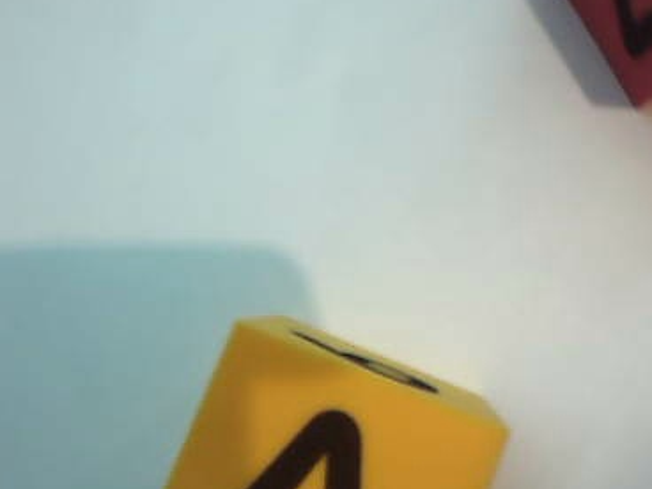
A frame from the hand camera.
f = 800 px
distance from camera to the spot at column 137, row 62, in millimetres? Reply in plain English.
Roughly 194 mm.
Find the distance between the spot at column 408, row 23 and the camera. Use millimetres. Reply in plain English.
It's 189 mm away.
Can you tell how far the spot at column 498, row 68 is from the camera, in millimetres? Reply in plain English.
It's roughly 186 mm from the lens.
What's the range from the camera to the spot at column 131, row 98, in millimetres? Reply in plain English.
Somewhere near 194 mm.
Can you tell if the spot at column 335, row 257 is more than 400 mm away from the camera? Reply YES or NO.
NO
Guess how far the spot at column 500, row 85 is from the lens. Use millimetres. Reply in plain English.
Roughly 185 mm.
